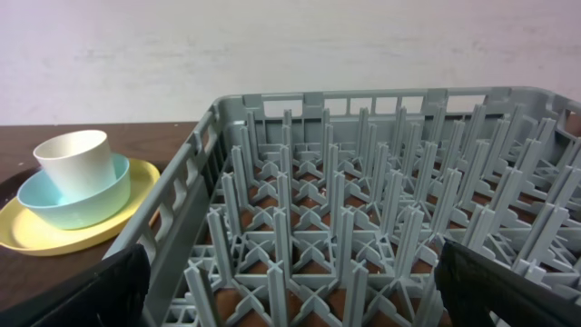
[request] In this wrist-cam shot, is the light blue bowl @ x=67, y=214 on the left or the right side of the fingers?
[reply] Left
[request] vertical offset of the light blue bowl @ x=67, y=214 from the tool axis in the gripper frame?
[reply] 0.120 m down
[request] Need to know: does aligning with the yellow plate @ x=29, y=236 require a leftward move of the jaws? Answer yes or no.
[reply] Yes
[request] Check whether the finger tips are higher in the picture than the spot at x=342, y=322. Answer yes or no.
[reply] Yes
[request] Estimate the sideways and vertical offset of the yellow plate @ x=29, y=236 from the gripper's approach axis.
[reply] 0.300 m left, then 0.147 m down
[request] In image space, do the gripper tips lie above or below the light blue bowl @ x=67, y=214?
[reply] Below
